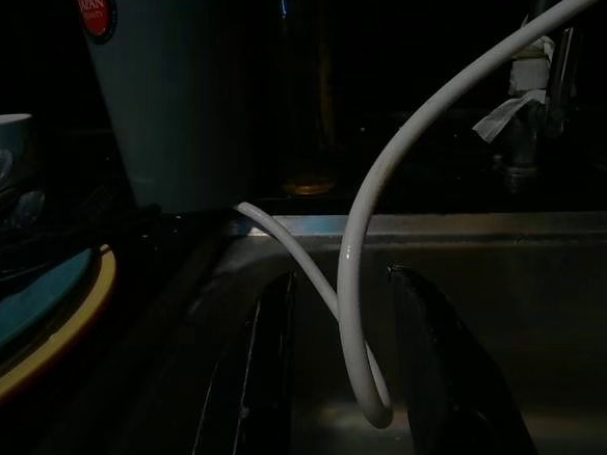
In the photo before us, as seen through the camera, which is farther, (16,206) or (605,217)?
(605,217)

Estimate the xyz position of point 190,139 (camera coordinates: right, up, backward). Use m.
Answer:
(-0.086, 0.067, -0.321)

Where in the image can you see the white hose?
[353, 291]

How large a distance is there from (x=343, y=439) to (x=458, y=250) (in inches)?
7.75

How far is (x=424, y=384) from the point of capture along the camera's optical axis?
7.7 centimetres

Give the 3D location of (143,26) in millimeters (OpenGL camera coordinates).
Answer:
(-108, 136, -281)

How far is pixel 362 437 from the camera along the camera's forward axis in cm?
37.7

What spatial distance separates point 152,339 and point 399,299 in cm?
18.4

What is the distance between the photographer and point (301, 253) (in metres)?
0.334

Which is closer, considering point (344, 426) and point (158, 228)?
point (158, 228)

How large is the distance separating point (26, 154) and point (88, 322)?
0.868 ft

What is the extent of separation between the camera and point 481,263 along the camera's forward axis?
33.9cm

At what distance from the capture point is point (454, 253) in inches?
13.39

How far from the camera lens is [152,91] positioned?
0.302 metres

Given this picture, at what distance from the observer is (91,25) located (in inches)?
11.42

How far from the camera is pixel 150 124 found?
0.314m

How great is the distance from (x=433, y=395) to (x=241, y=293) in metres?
0.265

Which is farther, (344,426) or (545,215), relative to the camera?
(344,426)
